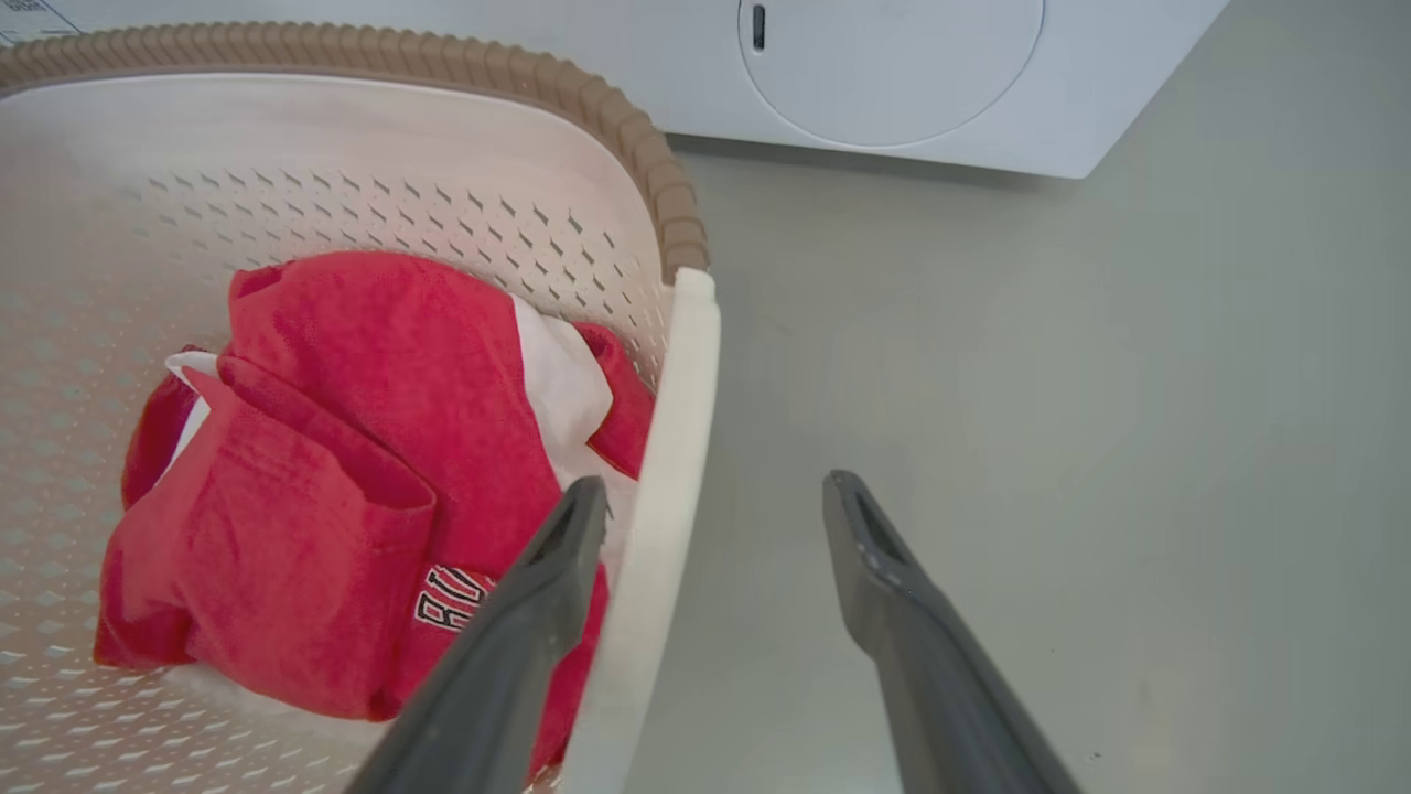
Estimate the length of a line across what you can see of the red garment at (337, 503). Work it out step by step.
True span: about 16.5 cm
Edges: (292, 704), (393, 255)
Span in the image = sqrt((393 - 292)^2 + (704 - 255)^2) = 460 px
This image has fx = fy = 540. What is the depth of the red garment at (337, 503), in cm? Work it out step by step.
Depth = focal length * true span / span in the image = 540 * 16.5 / 460 = 19.4 cm
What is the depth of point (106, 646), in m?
0.20
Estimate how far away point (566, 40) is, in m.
0.19
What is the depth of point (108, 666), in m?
0.20
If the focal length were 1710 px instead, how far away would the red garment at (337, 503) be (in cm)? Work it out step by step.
Depth = focal length * true span / span in the image = 1710 * 16.5 / 460 = 61.3 cm
